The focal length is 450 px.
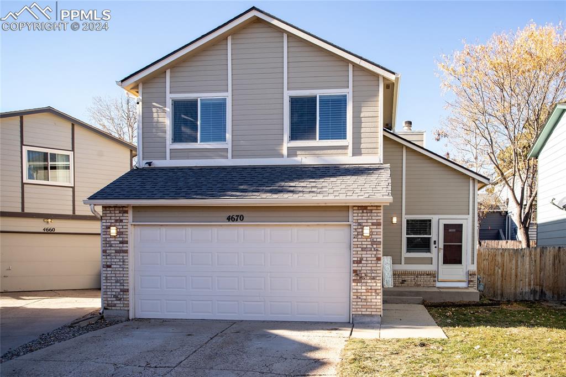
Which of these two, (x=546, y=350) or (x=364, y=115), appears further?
(x=364, y=115)

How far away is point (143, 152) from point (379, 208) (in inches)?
237

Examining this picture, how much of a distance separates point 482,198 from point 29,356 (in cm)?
2699

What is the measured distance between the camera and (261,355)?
7.25m

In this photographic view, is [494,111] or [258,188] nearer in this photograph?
[258,188]

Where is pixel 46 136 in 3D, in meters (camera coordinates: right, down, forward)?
(-7.98, -1.74, 15.09)

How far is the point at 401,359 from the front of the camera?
22.3 feet

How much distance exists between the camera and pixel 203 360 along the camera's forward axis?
278 inches

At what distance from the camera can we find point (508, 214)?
29516 mm

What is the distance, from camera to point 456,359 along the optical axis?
6.68m

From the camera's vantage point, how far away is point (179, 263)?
1002 cm

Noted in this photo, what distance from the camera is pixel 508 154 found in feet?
70.5

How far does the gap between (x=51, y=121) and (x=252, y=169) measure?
339 inches

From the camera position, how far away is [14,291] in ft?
47.5

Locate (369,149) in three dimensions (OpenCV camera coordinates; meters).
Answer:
(2.04, -0.92, 10.58)

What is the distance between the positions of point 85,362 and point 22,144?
33.1ft

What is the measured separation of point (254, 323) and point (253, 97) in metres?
5.30

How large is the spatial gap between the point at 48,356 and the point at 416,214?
9.59 meters

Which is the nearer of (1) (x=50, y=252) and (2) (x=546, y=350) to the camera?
(2) (x=546, y=350)

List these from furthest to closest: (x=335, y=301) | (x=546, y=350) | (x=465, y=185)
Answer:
(x=465, y=185)
(x=335, y=301)
(x=546, y=350)

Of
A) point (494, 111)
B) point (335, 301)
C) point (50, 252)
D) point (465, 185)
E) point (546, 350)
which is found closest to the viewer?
point (546, 350)

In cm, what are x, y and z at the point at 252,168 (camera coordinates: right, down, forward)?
(-72, -47, 1076)

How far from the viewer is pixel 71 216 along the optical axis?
50.6ft
